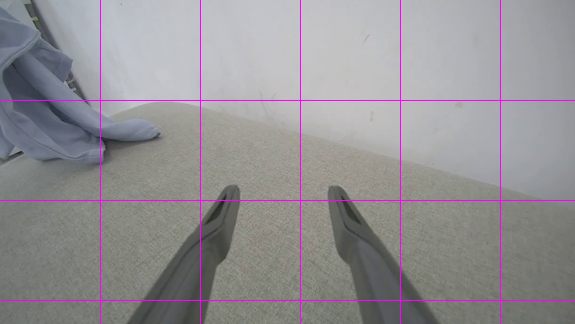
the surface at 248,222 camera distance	8.3 inches
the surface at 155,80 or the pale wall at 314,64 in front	the pale wall at 314,64
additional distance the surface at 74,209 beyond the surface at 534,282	3.0 inches
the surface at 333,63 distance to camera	16.3 inches
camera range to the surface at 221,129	15.5 inches
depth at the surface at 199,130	15.2 inches
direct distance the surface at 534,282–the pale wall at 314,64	16.0 inches
